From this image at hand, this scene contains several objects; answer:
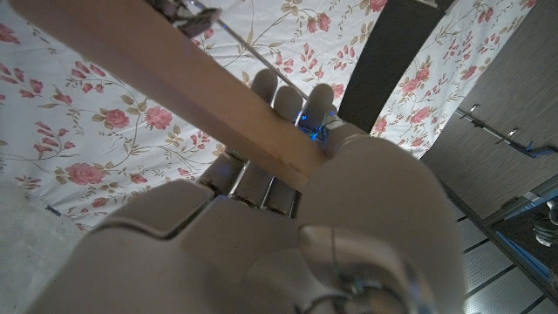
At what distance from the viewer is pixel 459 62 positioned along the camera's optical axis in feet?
2.21

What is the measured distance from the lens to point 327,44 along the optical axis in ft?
1.62

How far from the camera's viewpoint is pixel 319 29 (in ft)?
1.51

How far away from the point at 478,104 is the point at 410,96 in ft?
4.50

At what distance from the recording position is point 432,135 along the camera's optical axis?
3.056ft

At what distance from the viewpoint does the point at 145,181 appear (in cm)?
60.4

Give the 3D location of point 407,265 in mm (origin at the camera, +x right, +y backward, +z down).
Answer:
(33, -48, 24)

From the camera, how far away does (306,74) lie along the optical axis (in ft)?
1.73

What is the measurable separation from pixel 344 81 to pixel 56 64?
661 mm

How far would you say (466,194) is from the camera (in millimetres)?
1757

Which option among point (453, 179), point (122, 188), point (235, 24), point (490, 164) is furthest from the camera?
point (453, 179)

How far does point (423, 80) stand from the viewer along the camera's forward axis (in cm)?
67.9

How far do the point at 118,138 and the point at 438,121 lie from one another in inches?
47.23

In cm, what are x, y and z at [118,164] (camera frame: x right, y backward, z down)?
(-44.3, -54.1, 0.6)

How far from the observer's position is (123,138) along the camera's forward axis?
49.9cm

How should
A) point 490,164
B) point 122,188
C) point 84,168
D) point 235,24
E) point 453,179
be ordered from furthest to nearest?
1. point 453,179
2. point 490,164
3. point 122,188
4. point 84,168
5. point 235,24

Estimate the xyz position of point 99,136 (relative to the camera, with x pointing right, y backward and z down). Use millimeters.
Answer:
(-436, -478, -58)

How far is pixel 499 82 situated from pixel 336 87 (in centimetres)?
159.5

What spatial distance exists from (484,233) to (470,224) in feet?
0.30

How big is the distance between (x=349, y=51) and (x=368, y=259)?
1.923 feet

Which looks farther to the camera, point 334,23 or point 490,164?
point 490,164

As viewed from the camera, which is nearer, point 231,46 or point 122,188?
point 231,46

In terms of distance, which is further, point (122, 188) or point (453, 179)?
point (453, 179)
